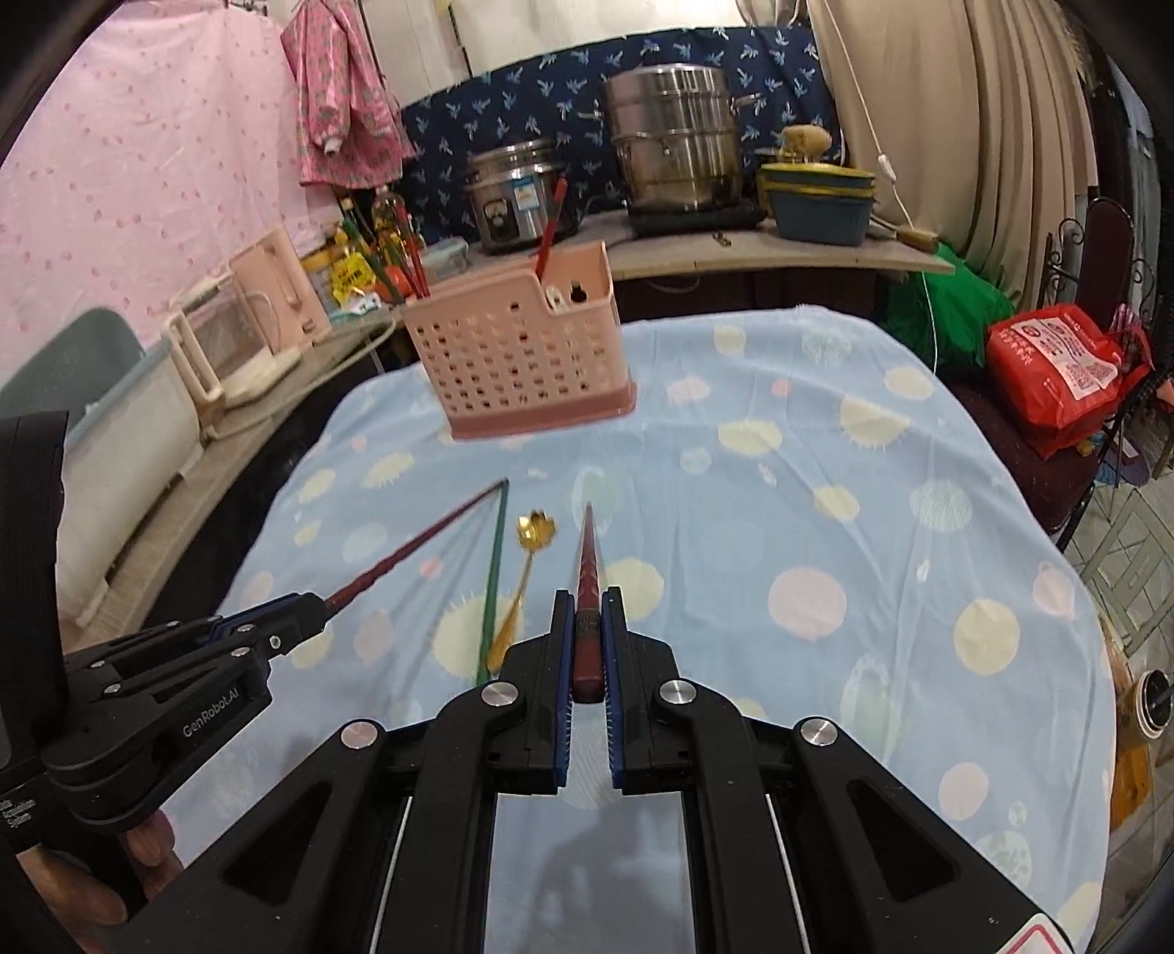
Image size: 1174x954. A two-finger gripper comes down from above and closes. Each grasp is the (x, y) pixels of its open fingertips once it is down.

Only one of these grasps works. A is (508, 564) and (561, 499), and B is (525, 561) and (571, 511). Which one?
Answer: A

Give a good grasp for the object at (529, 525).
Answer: [[513, 555], [558, 506]]

